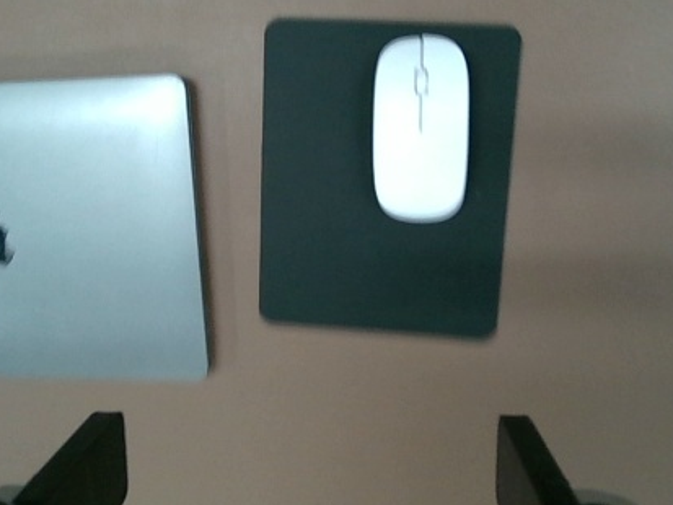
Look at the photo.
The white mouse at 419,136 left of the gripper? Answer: no
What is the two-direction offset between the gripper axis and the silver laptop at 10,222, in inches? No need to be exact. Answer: left by 9 inches, then up by 1 inch
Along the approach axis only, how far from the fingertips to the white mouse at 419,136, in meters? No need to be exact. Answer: about 0.23 meters
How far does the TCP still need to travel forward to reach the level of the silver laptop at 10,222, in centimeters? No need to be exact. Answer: about 28 centimeters
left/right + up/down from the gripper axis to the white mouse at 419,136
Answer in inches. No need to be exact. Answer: right by 2 inches, then up by 3 inches
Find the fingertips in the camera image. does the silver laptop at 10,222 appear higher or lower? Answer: higher
